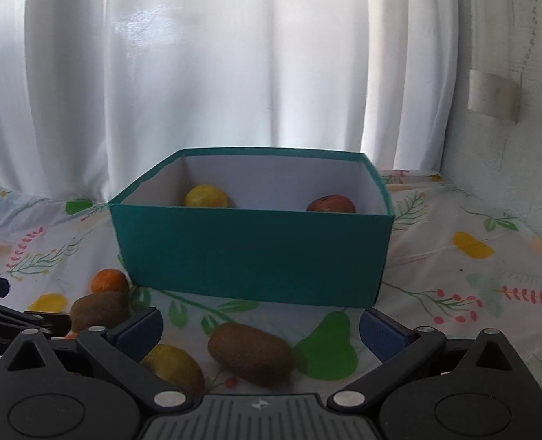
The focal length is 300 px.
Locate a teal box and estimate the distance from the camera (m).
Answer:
[250, 261], 0.286 m

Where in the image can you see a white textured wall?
(520, 106)

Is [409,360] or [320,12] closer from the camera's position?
[409,360]

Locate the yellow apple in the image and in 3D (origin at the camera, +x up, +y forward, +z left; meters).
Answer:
(175, 369), at (-0.097, 0.174, 0.062)

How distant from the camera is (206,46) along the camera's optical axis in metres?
0.446

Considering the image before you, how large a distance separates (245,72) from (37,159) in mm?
425

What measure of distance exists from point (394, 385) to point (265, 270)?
23.3cm

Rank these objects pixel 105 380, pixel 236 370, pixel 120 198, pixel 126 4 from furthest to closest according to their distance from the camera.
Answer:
pixel 126 4 > pixel 120 198 > pixel 236 370 > pixel 105 380

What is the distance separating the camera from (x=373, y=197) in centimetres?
36.2

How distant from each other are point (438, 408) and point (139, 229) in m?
0.295

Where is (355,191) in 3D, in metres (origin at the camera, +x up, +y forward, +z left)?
(0.043, 0.448, -0.128)

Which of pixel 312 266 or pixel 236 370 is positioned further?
pixel 312 266

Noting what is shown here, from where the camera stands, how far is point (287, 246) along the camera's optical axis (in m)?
0.273

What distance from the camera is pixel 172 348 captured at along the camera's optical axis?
0.192 m

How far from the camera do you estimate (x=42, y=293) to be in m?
0.301

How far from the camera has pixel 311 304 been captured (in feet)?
0.999

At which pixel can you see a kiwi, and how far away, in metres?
(250, 355), 0.215 metres

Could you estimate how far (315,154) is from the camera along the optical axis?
0.437 meters

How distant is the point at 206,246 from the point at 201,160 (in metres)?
0.217

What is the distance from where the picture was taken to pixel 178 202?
18.13 inches

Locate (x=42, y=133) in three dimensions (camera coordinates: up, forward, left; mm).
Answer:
(167, 426, 416)
